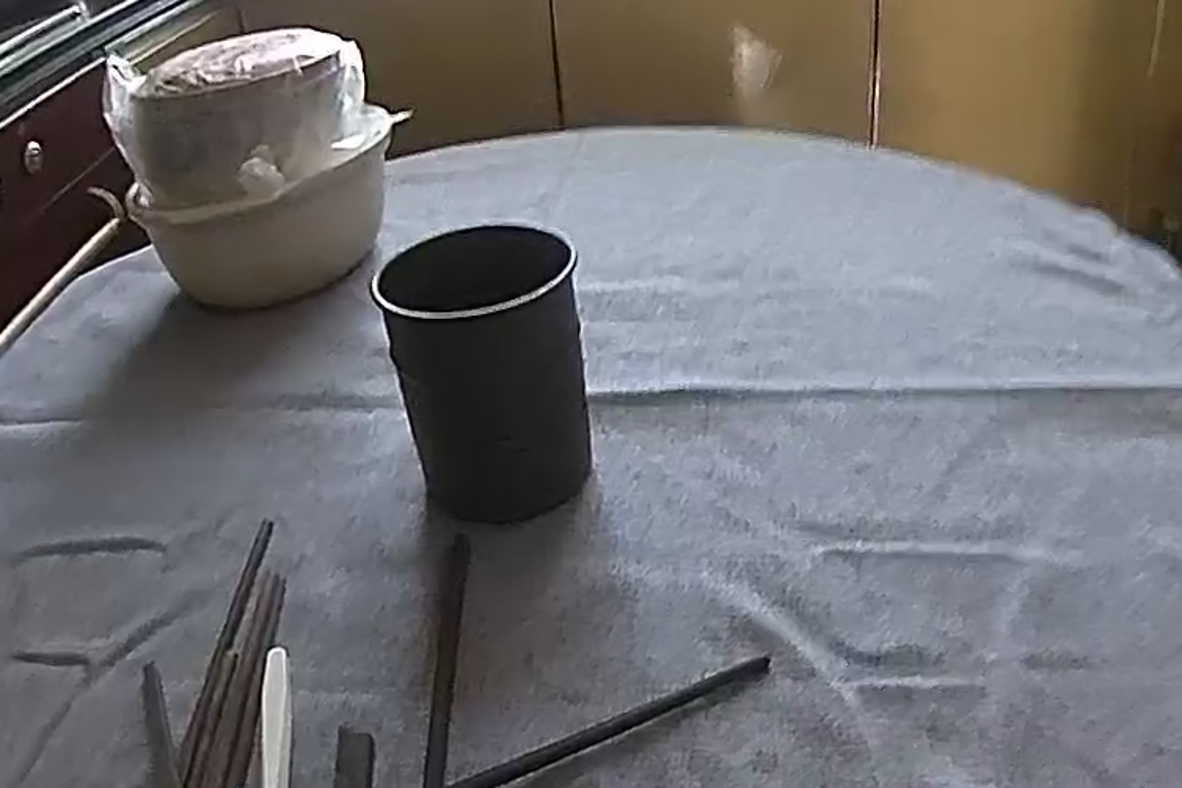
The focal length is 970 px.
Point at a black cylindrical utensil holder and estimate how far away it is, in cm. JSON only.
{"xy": [492, 385], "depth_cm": 35.8}
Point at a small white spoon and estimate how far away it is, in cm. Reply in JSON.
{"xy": [277, 721], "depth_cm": 32.1}
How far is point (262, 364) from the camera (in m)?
0.511
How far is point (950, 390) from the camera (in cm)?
46.4
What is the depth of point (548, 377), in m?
0.369
